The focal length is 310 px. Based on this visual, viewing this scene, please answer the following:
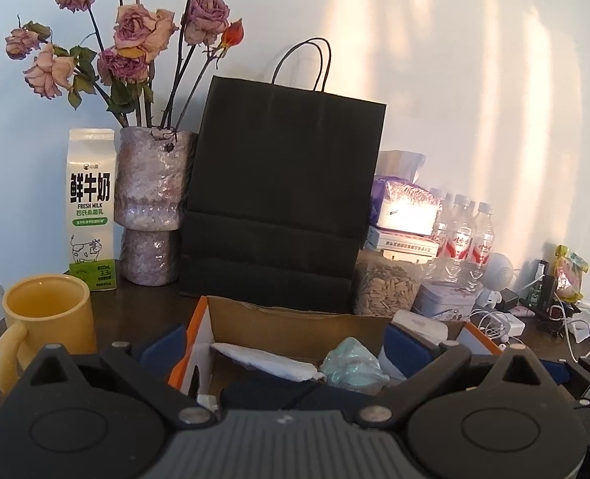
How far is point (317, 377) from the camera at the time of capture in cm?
25.0

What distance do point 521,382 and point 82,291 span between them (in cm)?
33.8

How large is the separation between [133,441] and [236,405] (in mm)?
202

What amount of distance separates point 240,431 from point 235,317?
273 mm

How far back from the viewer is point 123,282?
44.3 centimetres

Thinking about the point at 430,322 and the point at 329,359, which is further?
the point at 430,322

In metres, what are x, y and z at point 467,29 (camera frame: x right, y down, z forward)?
(0.381, -0.462, 0.481)

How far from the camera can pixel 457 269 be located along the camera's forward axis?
1.832 feet

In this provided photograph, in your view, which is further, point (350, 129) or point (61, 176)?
point (61, 176)

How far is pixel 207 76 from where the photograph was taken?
1.542ft

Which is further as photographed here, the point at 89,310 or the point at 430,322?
the point at 430,322

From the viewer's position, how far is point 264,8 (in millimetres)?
448

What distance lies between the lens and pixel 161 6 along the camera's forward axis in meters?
0.421

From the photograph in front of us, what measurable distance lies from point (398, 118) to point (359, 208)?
22.8 centimetres

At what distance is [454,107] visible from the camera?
1.727 ft

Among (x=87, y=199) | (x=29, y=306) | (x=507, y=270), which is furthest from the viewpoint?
(x=507, y=270)

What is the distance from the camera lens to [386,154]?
0.506m

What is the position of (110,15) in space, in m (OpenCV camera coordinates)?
(-0.359, -0.449, 0.407)

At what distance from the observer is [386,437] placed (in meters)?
0.050

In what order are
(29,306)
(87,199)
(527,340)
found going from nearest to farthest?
(29,306)
(87,199)
(527,340)

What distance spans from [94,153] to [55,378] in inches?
14.84

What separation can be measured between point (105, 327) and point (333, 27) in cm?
60.5

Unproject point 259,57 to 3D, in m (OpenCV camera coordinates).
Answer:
(-0.060, -0.321, 0.475)
